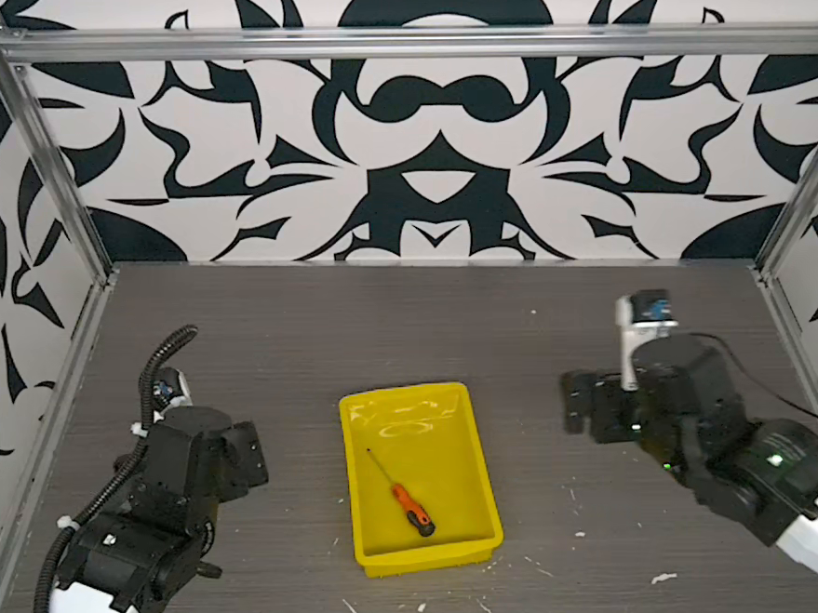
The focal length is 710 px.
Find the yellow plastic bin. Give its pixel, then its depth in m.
(423, 496), 0.946 m
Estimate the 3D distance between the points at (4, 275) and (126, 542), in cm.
64.7
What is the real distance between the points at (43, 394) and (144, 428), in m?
0.662
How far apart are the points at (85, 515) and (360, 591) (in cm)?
41.5
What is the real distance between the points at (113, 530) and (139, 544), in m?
0.026
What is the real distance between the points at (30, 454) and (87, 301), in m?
0.312
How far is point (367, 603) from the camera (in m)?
0.871
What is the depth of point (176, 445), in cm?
56.0
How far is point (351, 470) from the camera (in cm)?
90.1
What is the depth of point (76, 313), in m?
1.239
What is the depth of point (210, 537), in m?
0.603
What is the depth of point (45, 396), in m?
1.124
